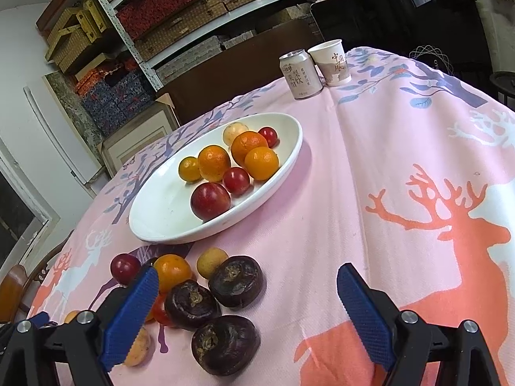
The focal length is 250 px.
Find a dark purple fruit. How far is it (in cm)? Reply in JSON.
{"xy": [237, 281], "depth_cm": 17.0}
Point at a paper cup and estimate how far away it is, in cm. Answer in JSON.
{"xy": [327, 55], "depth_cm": 37.6}
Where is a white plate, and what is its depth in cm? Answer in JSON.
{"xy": [162, 216], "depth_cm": 32.0}
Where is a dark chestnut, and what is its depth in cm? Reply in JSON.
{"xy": [226, 344], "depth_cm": 13.3}
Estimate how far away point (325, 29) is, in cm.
84.6
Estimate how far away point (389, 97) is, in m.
0.270
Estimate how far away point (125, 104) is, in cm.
135.0
